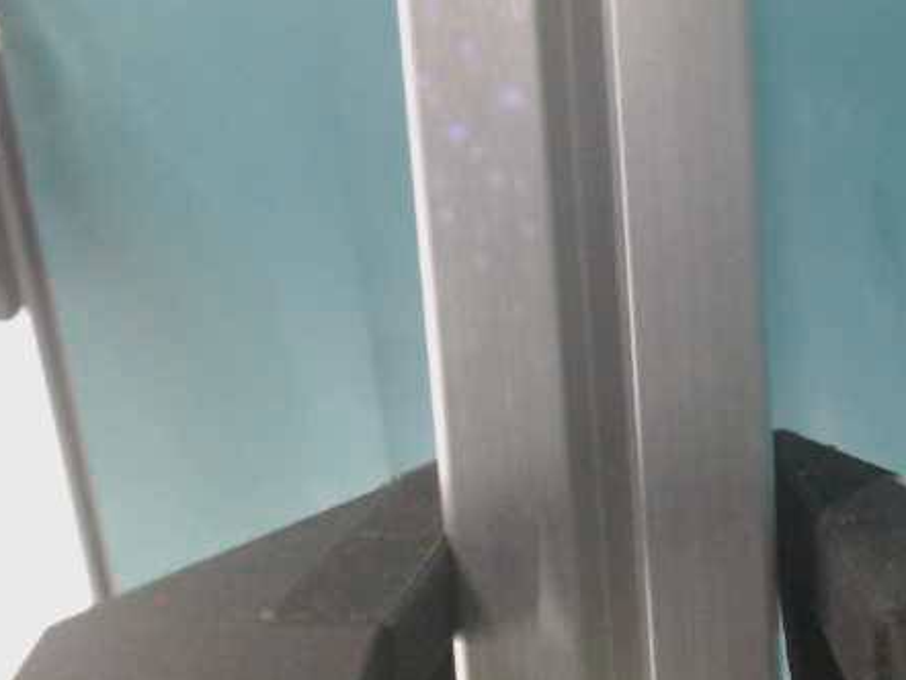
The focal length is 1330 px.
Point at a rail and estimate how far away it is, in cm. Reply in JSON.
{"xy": [585, 295], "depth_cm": 10.9}
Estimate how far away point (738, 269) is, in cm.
10.8
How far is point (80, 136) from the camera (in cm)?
51.9
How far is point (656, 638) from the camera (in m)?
0.114
